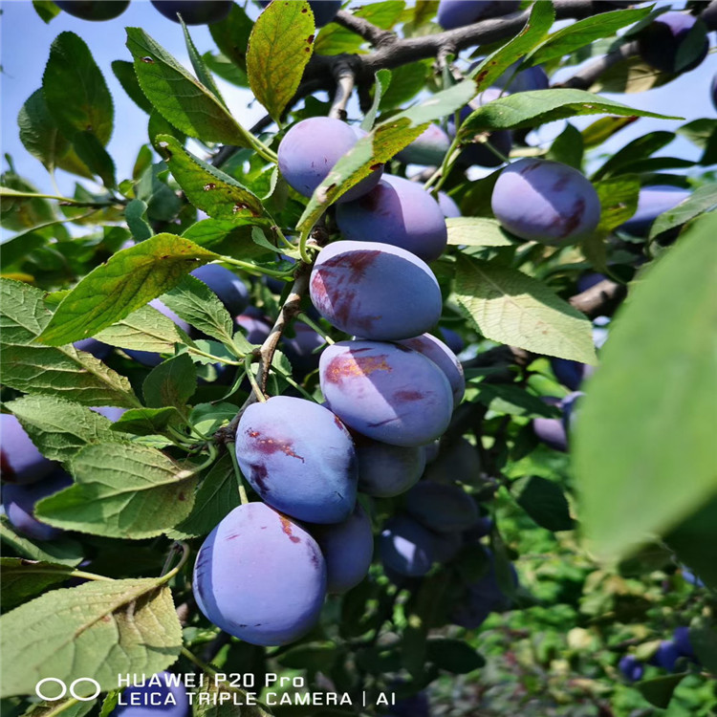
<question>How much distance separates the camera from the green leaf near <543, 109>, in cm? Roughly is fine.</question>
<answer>Looks like 32 centimetres.</answer>
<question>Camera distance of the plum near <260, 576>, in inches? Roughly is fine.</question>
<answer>Its depth is about 12 inches.</answer>
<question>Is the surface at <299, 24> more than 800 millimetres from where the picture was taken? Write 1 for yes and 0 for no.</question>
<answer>0</answer>
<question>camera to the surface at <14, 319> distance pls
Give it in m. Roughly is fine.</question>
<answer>0.34 metres, roughly.</answer>
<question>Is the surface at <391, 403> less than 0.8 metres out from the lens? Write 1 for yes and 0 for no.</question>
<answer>1</answer>
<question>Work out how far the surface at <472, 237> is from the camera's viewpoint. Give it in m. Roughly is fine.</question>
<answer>Around 0.39 metres.</answer>
